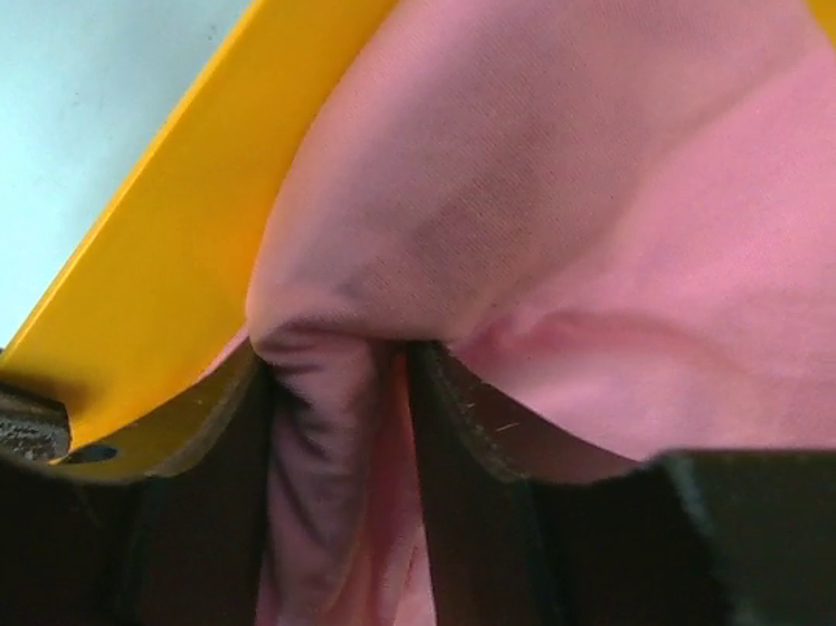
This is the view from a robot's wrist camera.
Is the cloth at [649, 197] on the left or right of the gripper as seen in the photo?
right
I want to know how far the cloth is from the camera.
14.8 cm
